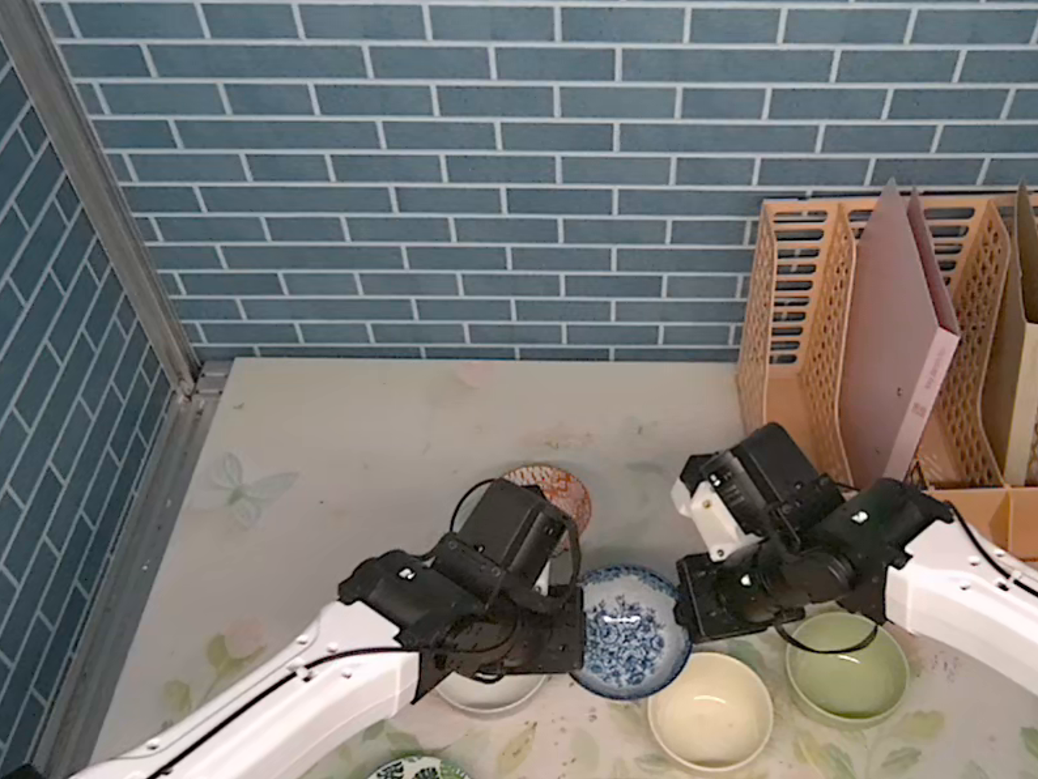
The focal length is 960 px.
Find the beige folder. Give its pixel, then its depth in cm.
(1019, 367), 89.6 cm
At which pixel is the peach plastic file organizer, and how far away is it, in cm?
(796, 323), 114.6 cm
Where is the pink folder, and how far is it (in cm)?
(898, 316), 100.0 cm
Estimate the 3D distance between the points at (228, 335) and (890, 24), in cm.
85.4
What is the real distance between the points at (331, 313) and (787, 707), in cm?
72.2
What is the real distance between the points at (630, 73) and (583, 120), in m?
0.07
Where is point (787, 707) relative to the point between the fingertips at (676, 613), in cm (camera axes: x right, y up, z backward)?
11.6, -11.0, -10.5
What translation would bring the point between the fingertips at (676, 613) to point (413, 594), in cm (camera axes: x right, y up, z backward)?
-17.7, 5.4, 25.3
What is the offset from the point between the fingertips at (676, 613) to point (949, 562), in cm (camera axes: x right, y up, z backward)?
14.0, 7.6, 27.3
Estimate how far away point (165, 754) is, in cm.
46.1
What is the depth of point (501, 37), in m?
0.94
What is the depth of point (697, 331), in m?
1.23
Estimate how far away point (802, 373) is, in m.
1.21
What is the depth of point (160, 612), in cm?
101.6
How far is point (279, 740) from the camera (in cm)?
48.7
